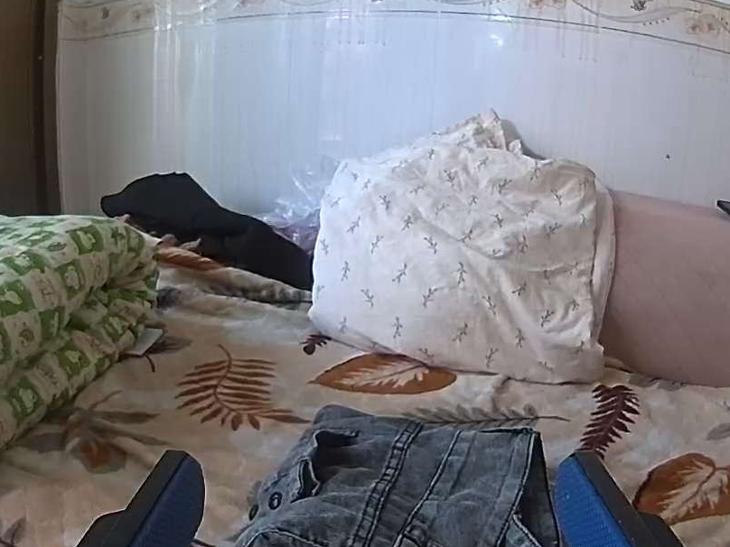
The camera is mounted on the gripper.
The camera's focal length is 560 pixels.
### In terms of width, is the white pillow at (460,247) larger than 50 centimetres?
No

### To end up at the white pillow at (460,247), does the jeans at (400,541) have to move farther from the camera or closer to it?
Farther

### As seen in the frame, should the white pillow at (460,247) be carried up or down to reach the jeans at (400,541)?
Down

